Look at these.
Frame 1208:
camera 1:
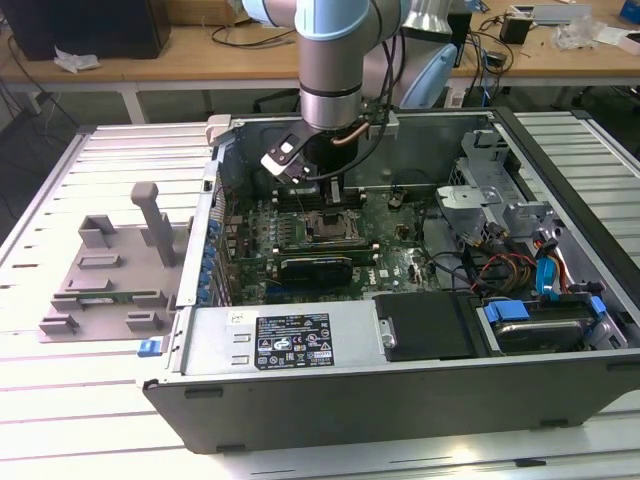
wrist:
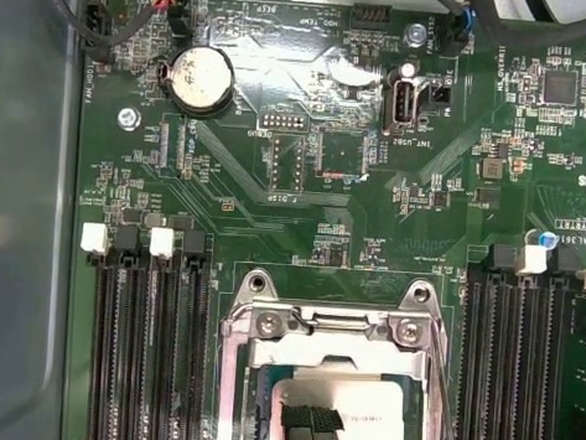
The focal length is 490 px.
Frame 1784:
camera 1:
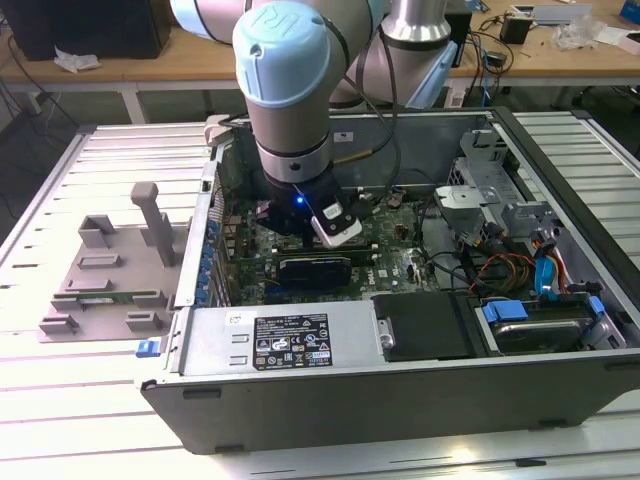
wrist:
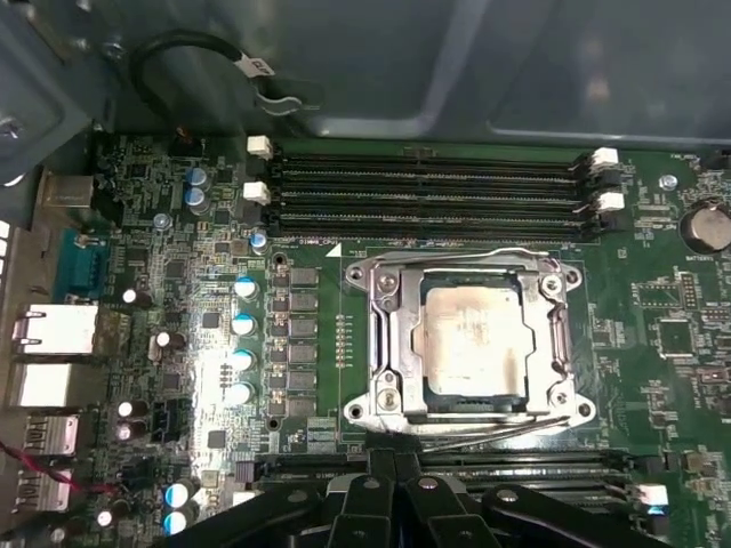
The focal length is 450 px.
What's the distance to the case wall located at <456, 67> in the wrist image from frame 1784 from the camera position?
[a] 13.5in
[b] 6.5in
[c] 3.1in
[b] 6.5in
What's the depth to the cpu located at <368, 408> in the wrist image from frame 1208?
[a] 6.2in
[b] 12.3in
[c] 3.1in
[a] 6.2in
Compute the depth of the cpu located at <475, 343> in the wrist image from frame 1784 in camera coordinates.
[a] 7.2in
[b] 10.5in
[a] 7.2in
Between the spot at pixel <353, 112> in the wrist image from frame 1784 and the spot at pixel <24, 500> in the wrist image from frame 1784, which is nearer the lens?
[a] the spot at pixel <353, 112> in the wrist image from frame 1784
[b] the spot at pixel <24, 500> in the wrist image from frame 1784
[b] the spot at pixel <24, 500> in the wrist image from frame 1784
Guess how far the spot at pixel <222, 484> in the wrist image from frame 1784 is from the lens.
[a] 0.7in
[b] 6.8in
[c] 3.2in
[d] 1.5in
[b] 6.8in
